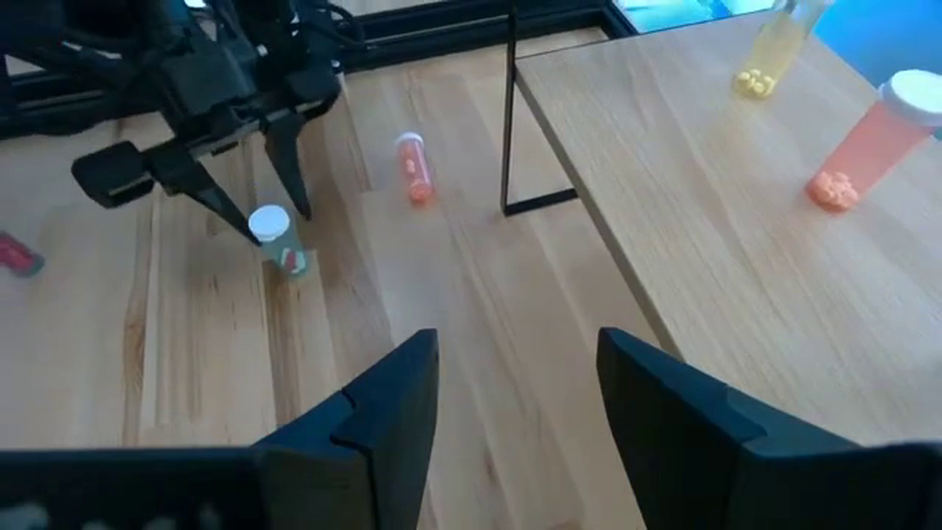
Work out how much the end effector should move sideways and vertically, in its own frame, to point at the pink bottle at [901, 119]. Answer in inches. right 6.1 in / up 1.7 in
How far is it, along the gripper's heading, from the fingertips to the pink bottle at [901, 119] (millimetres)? 99 mm
